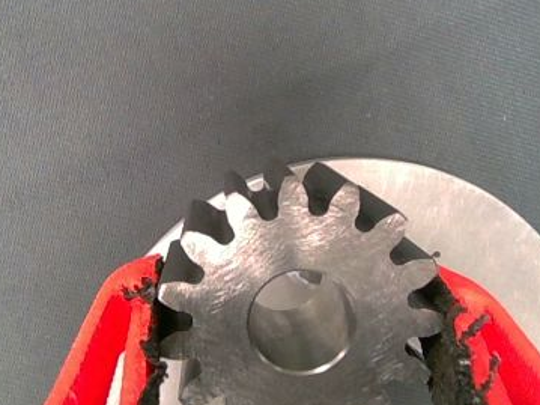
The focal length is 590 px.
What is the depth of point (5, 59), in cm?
14.5
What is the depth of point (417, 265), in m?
0.083
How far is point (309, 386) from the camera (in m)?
0.085
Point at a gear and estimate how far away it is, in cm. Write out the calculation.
Pixel: (330, 304)
Endpoints: (193, 320), (415, 301)
Span in pixels = sqrt((415 - 193)**2 + (320 - 301)**2) = 223 px
Actual span ~ 3.2 cm
Distance = focal length * actual span / span in pixels = 590 * 3.2 / 223 = 8.5 cm
